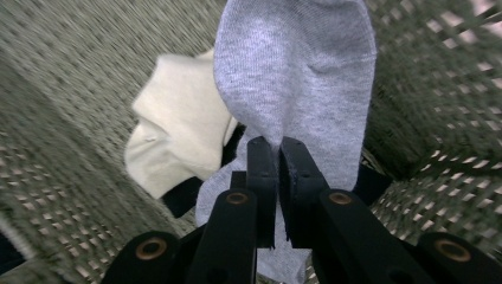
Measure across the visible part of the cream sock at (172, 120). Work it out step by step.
Actual size ~ 8.8 cm
Endpoints: (155, 67), (192, 177)
Size in pixels = sqrt((192 - 155)**2 + (177 - 67)**2) = 116 px
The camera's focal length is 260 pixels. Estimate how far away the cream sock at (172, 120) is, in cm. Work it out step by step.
Depth = focal length * actual size / size in pixels = 260 * 8.8 / 116 = 19.7 cm
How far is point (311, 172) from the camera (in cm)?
8.1
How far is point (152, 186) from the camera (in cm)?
18.9
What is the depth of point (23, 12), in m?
0.215
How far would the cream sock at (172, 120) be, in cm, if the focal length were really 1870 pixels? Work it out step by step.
Depth = focal length * actual size / size in pixels = 1870 * 8.8 / 116 = 141.9 cm
